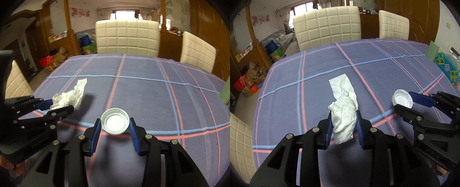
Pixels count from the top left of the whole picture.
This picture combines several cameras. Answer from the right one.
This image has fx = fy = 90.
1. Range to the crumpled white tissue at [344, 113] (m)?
The camera is 0.104 metres from the crumpled white tissue at [344, 113].
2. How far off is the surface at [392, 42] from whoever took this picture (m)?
About 0.383 metres from the camera.
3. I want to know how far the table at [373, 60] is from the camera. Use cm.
Maybe 26.1 centimetres.
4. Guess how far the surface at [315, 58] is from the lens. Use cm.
Somewhere near 28.6 centimetres.
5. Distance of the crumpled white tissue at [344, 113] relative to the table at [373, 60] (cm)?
My estimate is 22.2 centimetres.
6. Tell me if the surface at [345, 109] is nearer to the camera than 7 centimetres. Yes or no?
no
